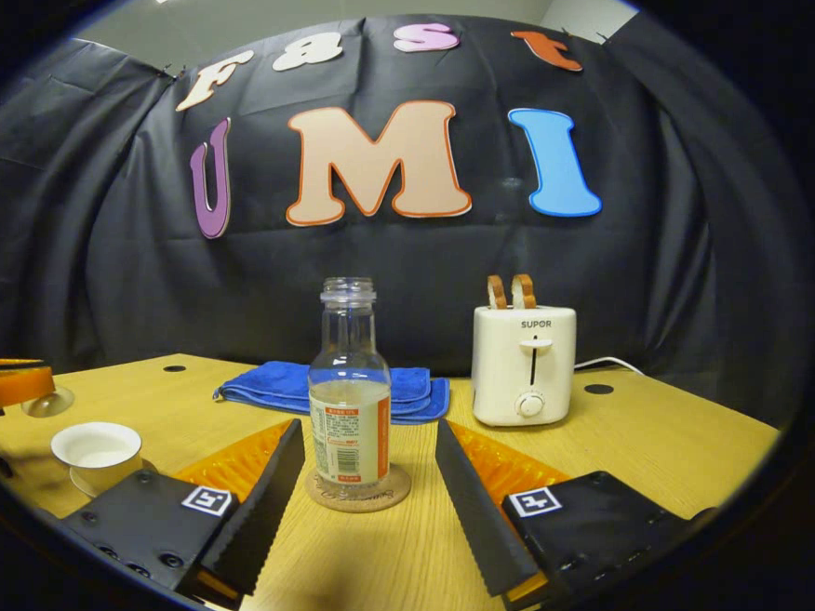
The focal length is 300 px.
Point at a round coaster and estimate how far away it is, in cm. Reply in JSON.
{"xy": [394, 487], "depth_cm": 20.8}
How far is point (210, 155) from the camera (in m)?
0.630
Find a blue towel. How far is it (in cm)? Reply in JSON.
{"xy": [274, 385], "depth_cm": 44.6}
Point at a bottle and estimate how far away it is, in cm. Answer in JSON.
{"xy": [349, 369], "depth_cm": 18.8}
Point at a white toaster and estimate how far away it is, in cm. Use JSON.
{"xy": [522, 355], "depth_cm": 29.5}
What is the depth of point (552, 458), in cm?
22.2
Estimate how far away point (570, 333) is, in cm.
28.2
